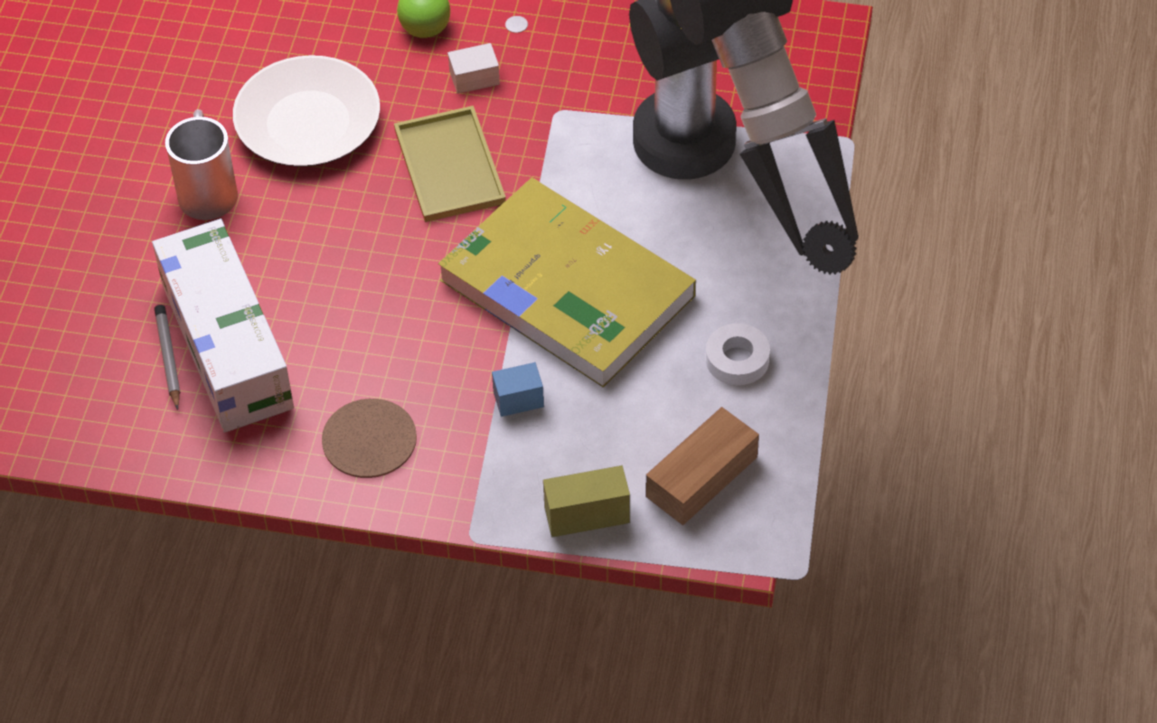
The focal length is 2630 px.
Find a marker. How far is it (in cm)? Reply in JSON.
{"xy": [167, 353], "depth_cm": 272.2}
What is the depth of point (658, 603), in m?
3.420
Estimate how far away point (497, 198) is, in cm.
284.0
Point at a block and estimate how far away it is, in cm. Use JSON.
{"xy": [701, 465], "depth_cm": 259.1}
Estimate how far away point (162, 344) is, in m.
2.730
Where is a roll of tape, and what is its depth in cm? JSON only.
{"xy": [735, 368], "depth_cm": 268.8}
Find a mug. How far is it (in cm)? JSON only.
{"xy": [202, 167], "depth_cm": 277.6}
